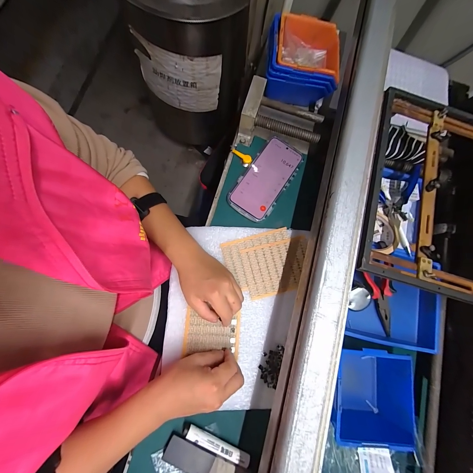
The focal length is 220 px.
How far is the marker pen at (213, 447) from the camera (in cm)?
30.8
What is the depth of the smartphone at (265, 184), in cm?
39.5
